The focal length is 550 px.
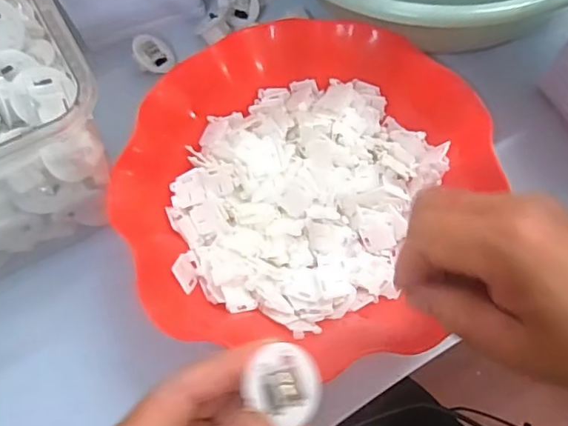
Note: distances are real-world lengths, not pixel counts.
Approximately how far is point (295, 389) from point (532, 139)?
0.286 metres

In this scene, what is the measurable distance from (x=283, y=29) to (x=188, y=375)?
0.784 ft

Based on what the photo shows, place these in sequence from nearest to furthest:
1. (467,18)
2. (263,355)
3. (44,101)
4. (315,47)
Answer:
(263,355) < (44,101) < (467,18) < (315,47)

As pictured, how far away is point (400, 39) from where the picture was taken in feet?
1.160

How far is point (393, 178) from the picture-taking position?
367 mm

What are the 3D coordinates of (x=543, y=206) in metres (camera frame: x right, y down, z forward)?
(0.098, -0.003, 0.199)

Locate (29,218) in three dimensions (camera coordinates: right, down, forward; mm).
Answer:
(-146, 3, 334)

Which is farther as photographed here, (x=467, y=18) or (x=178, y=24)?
(x=178, y=24)

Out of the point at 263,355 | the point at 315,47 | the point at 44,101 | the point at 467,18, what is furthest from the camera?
the point at 315,47

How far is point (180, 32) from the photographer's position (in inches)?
17.95

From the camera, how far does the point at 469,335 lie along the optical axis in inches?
8.68

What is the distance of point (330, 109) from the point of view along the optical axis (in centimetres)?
37.8

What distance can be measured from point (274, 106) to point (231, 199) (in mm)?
74

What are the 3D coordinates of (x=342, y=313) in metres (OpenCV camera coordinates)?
(0.037, 0.062, 0.336)

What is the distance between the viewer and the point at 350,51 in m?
0.368

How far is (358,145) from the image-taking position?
1.200ft

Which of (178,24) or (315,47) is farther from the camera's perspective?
(178,24)

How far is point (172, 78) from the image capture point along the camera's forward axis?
1.178 feet

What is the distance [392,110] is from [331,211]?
82mm

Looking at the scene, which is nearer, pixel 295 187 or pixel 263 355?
pixel 263 355

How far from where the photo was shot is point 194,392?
0.716 feet

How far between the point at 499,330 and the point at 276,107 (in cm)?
22.7

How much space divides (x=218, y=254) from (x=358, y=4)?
178mm
